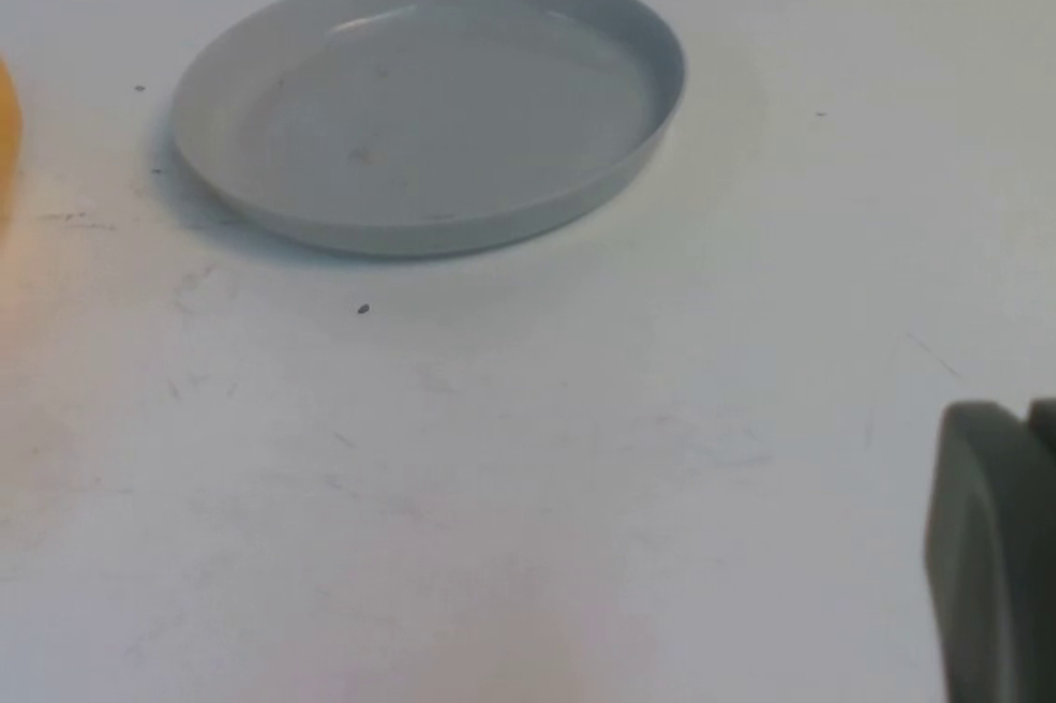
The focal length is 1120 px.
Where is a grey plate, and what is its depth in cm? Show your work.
Location: (444, 107)
Endpoints: (174, 110), (672, 110)
Size in pixels = 672 - 174 = 498 px
True size ~ 18.0 cm
Depth = focal length * true size / size in pixels = 1120 * 18.0 / 498 = 40.5 cm
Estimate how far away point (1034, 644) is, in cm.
7.2
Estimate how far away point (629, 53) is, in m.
0.445
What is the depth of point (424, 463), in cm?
29.5
